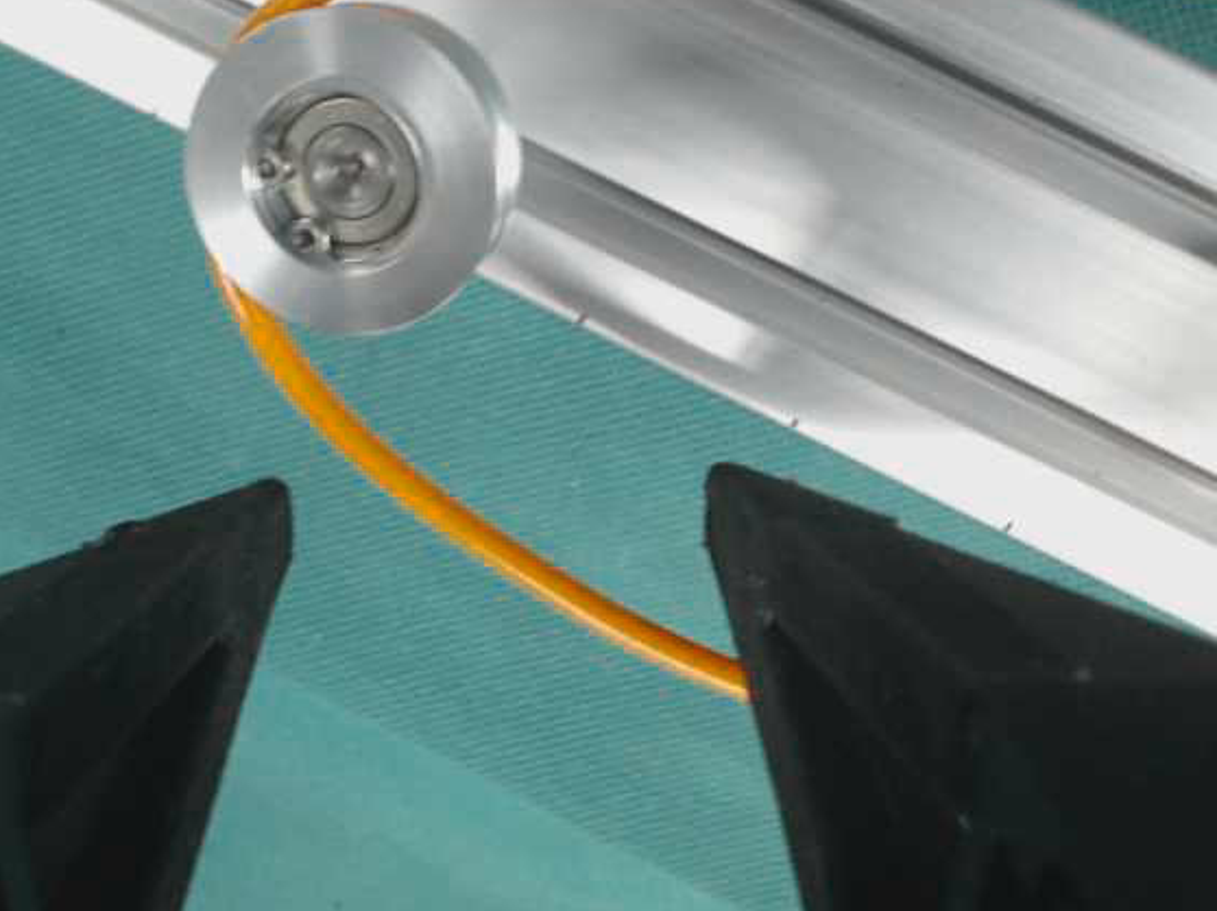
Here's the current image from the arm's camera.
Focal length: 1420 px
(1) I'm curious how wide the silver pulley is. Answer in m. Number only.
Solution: 0.03
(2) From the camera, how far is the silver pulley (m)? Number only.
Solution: 0.14
